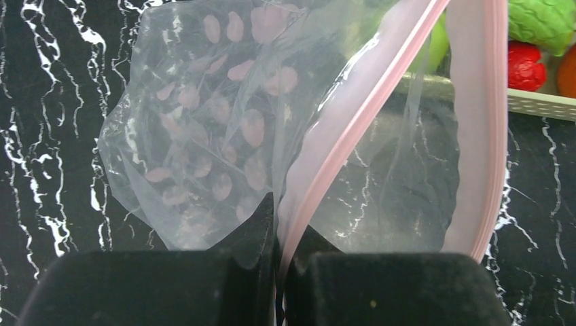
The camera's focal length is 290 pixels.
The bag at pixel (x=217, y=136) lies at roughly 31.7 centimeters from the camera.
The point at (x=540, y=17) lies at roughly 23.1 centimeters from the camera.
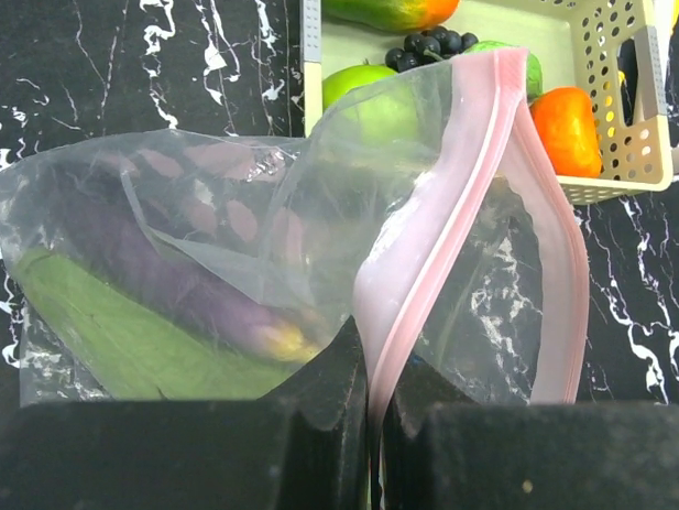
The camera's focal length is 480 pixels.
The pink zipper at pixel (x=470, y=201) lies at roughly 9.4 centimeters from the camera.
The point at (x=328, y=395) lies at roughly 8.1 centimeters from the camera.
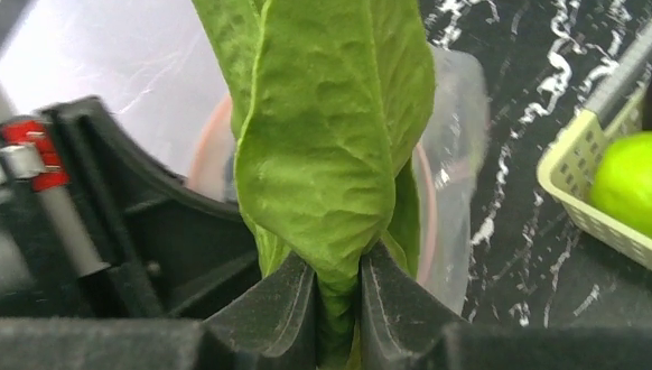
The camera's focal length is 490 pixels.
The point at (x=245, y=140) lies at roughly 9.1 centimeters from the camera.
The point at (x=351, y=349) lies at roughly 12.3 centimeters from the camera.
